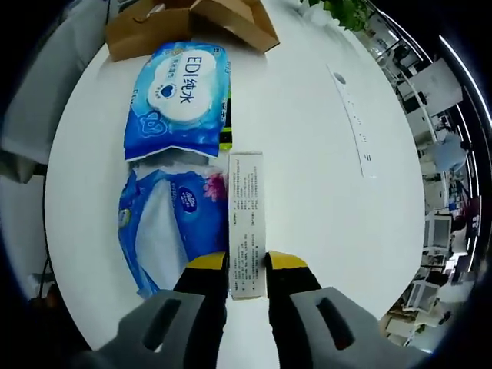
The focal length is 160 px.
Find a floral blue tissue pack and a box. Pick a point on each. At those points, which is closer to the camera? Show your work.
Floral blue tissue pack: pixel (178, 105), depth ≈ 14.2 cm
Box: pixel (247, 199), depth ≈ 11.8 cm
Compare the depths: 11.8 < 14.2
Closer: box
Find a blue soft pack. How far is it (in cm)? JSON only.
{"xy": [173, 207], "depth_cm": 10.9}
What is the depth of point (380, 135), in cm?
30.0
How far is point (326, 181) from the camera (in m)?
0.22
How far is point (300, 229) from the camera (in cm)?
19.5
